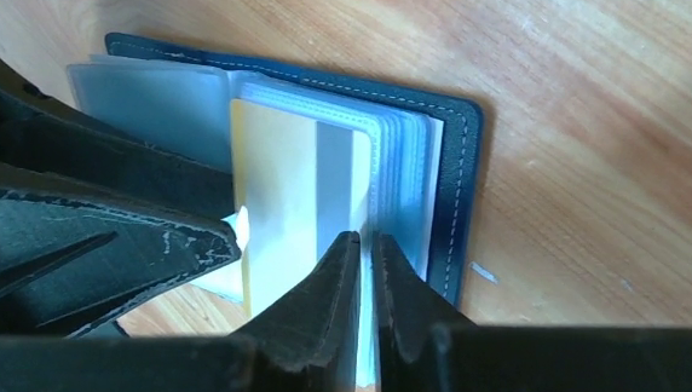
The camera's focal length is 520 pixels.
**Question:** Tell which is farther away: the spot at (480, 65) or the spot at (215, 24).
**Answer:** spot at (215, 24)

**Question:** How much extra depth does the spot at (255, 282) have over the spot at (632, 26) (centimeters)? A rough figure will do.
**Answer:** 9

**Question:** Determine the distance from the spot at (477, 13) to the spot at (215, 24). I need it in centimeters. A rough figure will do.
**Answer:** 9

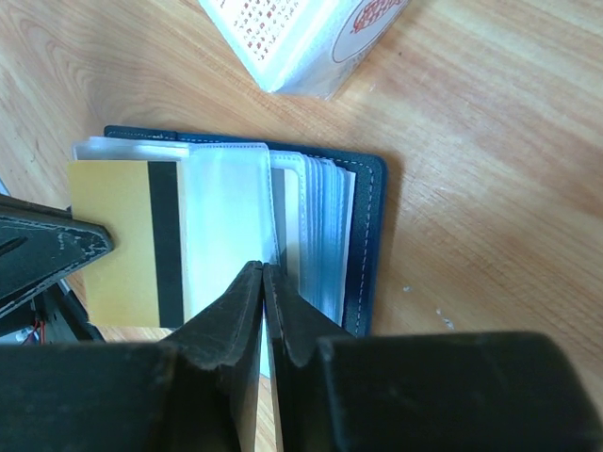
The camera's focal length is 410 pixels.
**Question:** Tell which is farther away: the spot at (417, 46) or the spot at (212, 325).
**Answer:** spot at (417, 46)

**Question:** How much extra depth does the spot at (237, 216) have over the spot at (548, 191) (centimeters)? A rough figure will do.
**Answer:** 5

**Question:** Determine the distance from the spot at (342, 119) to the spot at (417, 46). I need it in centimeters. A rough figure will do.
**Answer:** 3

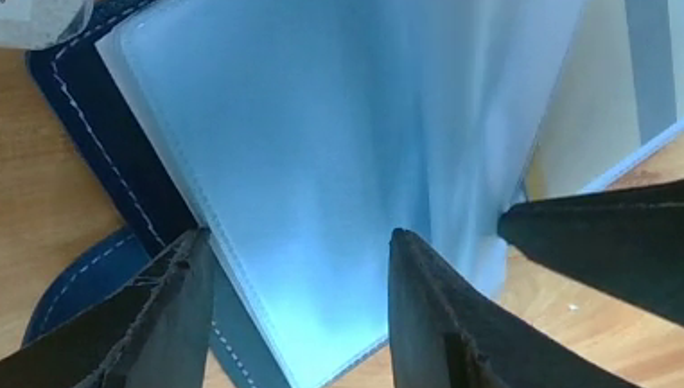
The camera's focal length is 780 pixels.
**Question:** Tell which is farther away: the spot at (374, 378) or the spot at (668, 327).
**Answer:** spot at (668, 327)

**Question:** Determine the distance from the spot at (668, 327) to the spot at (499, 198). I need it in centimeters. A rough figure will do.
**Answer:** 11

